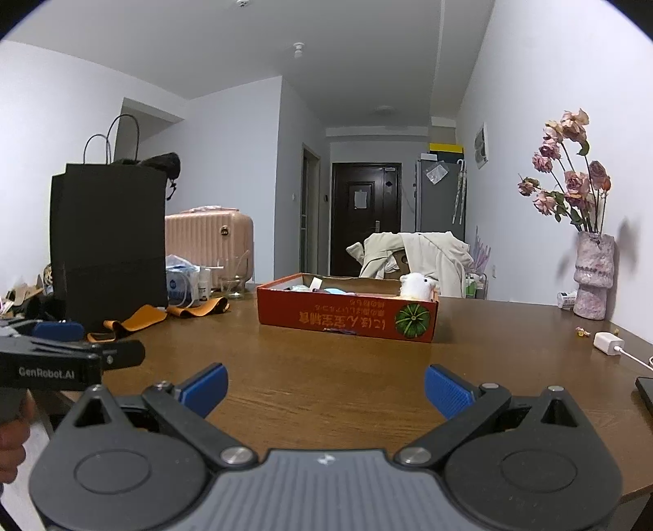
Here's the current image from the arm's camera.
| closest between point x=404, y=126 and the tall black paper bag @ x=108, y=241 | The tall black paper bag @ x=108, y=241. |
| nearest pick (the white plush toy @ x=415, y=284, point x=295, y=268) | The white plush toy @ x=415, y=284. |
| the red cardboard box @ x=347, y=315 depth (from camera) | 20.5 inches. |
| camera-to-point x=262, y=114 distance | 112.1 inches. |
